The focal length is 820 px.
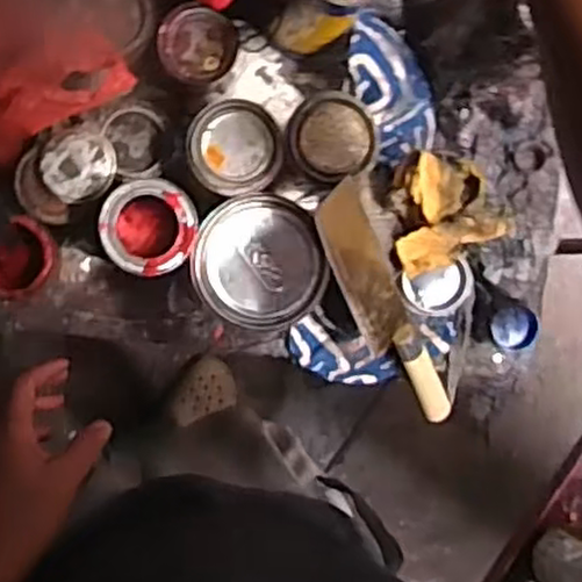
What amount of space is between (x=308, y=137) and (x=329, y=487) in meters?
0.31

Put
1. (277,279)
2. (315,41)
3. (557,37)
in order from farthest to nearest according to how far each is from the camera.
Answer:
(315,41)
(277,279)
(557,37)

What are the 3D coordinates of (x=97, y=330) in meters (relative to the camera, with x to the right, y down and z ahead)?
(-0.176, 0.036, 0.730)

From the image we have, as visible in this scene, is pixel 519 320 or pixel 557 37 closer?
pixel 557 37

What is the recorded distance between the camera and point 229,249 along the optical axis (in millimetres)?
616

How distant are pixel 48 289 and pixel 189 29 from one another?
10.28 inches

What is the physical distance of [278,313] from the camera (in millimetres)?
632

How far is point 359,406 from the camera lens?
60.42 inches

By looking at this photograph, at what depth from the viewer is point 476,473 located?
1.52 m

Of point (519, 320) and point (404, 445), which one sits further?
point (404, 445)

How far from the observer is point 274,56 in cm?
75.1

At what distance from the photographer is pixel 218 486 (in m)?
0.66

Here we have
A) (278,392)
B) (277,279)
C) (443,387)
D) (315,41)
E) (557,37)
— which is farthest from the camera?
(278,392)

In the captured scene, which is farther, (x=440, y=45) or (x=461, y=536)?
(x=461, y=536)

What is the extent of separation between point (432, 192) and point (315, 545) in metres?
0.30

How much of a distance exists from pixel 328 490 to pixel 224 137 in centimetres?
32.1

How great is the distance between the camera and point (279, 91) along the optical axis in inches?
29.61

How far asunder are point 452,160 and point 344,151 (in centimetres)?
11.4

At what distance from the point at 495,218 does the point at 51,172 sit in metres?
0.39

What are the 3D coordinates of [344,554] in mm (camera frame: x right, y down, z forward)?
(34, 171, 538)

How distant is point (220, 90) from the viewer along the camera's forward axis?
0.74 meters

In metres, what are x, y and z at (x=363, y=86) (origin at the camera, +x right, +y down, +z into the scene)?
(0.059, -0.171, 0.697)

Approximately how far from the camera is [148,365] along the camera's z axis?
1.45 m
